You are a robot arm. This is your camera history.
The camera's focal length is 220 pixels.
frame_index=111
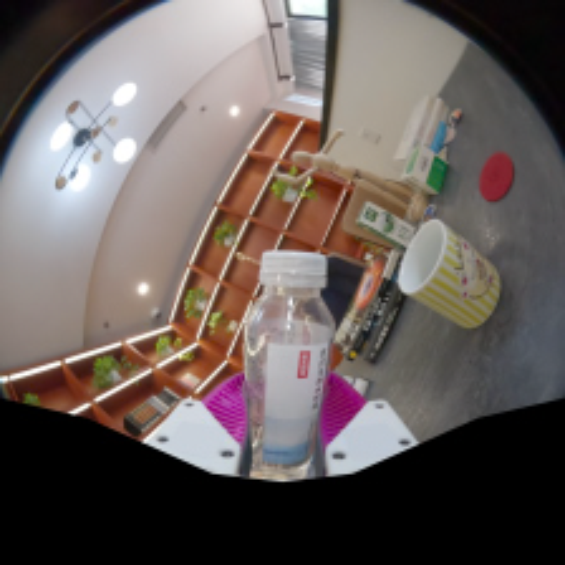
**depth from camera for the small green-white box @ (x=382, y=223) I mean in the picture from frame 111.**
About 42.3 cm

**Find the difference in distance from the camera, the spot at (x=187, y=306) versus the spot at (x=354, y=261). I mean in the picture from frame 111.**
About 151.6 cm

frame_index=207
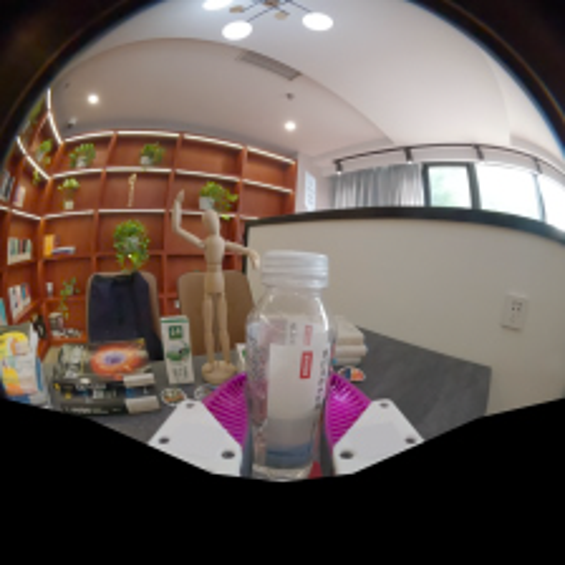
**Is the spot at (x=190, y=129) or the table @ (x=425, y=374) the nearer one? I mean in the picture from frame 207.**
The table @ (x=425, y=374)

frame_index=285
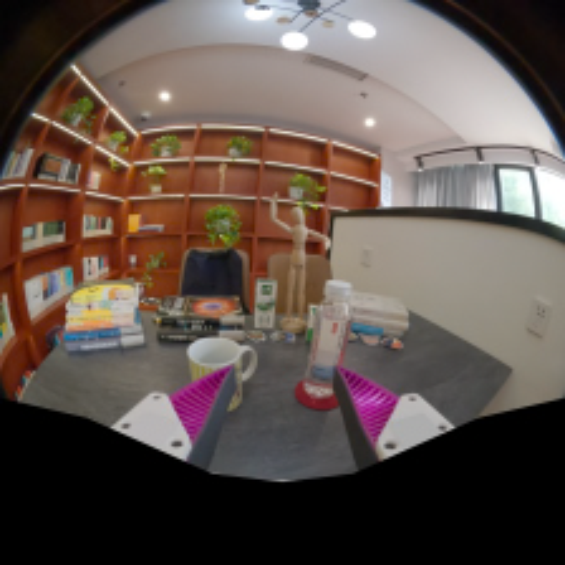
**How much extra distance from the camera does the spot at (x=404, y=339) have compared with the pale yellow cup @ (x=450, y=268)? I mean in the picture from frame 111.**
About 16.1 cm

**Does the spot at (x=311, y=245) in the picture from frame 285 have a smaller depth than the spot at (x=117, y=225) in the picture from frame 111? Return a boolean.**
False

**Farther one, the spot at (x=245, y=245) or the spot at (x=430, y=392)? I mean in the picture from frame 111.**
The spot at (x=245, y=245)

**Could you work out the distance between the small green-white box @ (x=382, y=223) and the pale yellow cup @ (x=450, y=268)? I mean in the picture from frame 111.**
About 31.7 cm

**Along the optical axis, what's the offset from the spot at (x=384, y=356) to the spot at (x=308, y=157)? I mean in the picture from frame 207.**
About 227.2 cm

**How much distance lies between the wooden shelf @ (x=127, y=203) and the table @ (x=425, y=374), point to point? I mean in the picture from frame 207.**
About 260.2 cm

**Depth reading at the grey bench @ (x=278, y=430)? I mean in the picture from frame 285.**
About 25.7 cm

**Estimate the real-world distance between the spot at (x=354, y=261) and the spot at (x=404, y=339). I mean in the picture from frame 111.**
About 76.4 cm

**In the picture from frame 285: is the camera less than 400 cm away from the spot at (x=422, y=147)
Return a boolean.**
True

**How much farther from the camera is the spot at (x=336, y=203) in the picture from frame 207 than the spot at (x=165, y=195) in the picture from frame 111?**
132.2 cm

